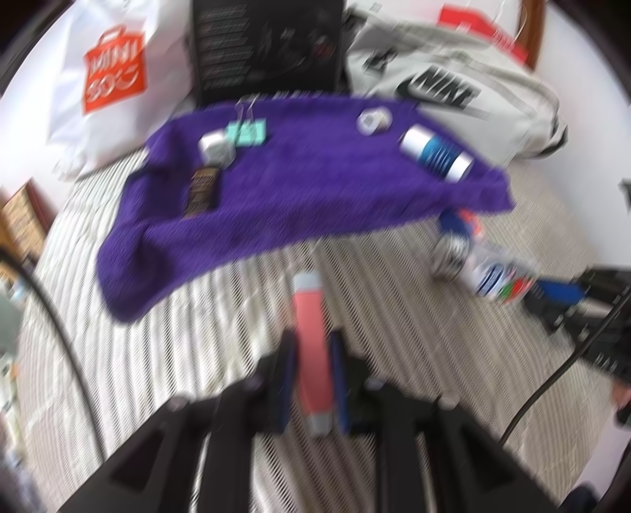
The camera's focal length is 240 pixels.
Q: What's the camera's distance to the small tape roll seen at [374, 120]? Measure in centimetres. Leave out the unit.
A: 24.3
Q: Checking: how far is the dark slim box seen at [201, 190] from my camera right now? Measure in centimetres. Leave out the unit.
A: 16.9
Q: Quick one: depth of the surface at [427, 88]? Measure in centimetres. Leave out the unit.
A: 24.3
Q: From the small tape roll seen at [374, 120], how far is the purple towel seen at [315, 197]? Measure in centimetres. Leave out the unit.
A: 19.1
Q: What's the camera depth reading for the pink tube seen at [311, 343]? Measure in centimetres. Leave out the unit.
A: 11.6
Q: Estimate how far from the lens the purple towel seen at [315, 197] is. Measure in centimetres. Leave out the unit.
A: 13.6
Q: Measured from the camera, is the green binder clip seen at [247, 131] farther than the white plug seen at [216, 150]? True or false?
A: true
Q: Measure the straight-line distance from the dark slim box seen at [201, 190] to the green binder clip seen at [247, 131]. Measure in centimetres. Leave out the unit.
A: 9.8
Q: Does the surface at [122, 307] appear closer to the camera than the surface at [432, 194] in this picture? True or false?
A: true
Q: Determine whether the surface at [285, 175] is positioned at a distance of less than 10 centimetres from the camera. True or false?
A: false
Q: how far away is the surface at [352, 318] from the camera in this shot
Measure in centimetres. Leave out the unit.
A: 13.6
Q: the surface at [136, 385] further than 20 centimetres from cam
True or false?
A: false
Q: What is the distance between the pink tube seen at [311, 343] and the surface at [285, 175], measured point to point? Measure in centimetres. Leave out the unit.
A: 14.6
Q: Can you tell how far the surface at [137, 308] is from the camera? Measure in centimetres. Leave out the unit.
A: 11.9
